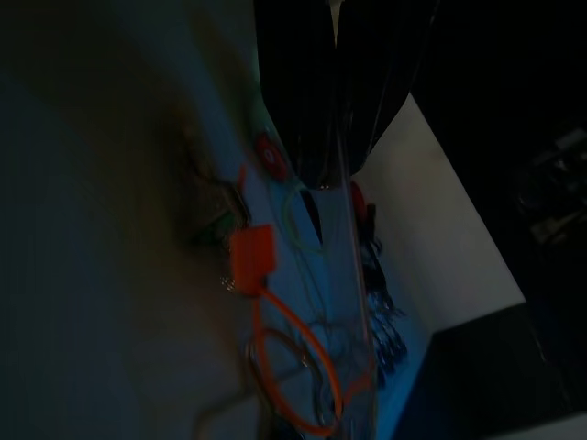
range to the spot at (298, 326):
15.2 centimeters.
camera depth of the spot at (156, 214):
10.3 centimeters.
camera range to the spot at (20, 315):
6.2 centimeters.
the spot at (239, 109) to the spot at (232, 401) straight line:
14.1 centimeters.
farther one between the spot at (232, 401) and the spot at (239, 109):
The spot at (239, 109).
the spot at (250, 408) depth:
10.4 centimeters.
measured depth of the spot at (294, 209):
20.3 centimeters.
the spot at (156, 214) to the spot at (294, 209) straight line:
10.8 centimeters.
